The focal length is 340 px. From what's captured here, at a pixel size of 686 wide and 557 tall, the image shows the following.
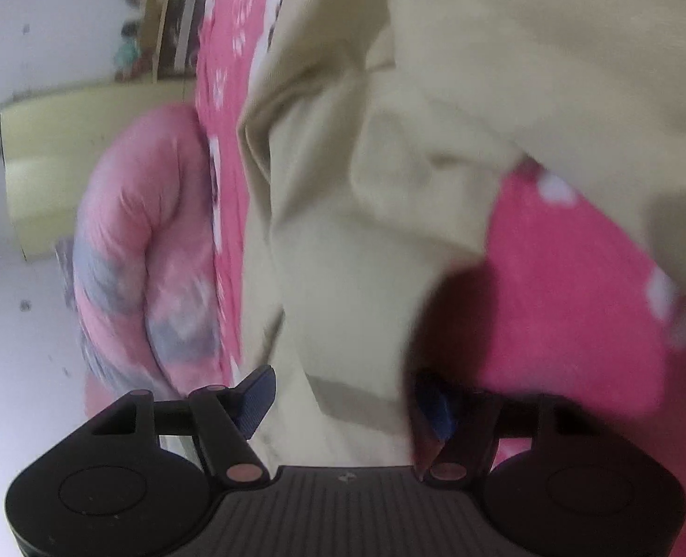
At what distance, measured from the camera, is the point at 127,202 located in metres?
0.50

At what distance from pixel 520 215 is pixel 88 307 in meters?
0.78

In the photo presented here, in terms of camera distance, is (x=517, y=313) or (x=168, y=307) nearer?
(x=517, y=313)

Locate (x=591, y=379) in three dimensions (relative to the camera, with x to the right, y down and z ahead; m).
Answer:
(0.066, 0.027, 0.073)

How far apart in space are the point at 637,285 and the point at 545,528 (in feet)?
0.19

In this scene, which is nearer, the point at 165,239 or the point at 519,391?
the point at 519,391

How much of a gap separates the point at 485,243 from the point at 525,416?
0.05 m

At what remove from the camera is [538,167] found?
3.24 inches

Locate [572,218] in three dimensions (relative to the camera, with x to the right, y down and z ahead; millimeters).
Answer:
(59, -16, 76)

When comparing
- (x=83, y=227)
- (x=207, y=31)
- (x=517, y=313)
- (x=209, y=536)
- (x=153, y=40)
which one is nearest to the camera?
(x=209, y=536)

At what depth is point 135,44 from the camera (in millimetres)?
1412

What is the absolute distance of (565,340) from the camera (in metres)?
0.08

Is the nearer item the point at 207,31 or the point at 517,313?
the point at 517,313

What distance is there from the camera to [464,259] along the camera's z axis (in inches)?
4.14

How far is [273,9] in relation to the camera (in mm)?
254

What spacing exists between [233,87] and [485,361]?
0.45m

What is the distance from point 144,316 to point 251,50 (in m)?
0.57

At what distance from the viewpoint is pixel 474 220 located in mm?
104

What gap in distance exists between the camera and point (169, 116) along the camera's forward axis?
61.5cm

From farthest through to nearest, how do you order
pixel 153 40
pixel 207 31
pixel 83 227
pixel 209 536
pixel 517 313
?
pixel 153 40
pixel 207 31
pixel 83 227
pixel 517 313
pixel 209 536

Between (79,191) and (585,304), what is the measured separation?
7.498 ft

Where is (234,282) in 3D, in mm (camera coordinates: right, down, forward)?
(-159, 6, 497)

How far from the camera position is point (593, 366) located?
2.85 inches
